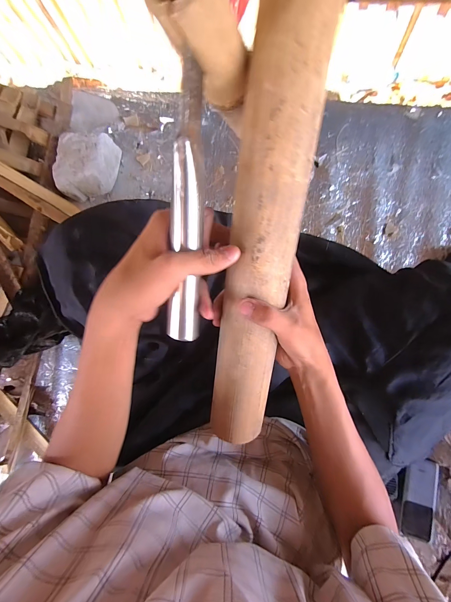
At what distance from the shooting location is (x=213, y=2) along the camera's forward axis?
176 mm

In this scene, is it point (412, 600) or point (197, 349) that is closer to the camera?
point (412, 600)

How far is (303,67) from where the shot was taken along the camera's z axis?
8.27 inches

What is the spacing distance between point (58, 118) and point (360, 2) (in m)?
1.072

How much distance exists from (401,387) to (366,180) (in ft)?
1.526

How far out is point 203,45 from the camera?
7.68 inches

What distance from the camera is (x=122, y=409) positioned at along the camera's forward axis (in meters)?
0.328

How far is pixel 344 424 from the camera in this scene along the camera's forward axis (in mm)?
330

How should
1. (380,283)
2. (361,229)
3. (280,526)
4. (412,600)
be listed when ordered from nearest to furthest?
(412,600)
(280,526)
(380,283)
(361,229)

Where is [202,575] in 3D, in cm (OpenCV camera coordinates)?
(-1.8, 21.3, 21.5)

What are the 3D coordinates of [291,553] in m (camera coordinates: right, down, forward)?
(0.080, 0.304, 0.333)

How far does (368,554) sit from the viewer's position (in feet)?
0.990

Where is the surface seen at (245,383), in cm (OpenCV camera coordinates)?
(2.3, 9.2, 31.0)

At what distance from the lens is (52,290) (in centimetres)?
44.4

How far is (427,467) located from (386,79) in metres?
1.438

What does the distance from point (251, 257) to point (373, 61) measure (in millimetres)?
1373

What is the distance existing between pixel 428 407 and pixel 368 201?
442mm

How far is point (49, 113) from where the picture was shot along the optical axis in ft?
2.288

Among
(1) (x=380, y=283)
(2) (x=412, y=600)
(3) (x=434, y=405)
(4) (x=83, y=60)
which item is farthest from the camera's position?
(4) (x=83, y=60)

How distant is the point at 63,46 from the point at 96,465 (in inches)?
75.15

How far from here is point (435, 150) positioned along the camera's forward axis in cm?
61.8

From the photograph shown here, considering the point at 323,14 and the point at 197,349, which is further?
the point at 197,349

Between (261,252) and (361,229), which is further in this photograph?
(361,229)
